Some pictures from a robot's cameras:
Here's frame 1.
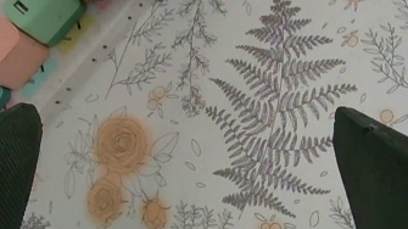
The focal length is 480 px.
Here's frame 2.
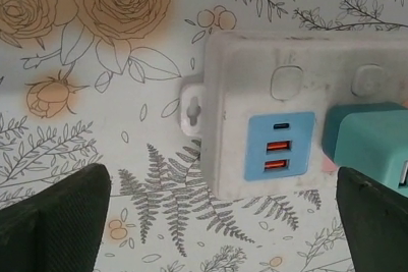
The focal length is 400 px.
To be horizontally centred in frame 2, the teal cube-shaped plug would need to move left.
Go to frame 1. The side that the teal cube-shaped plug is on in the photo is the left.
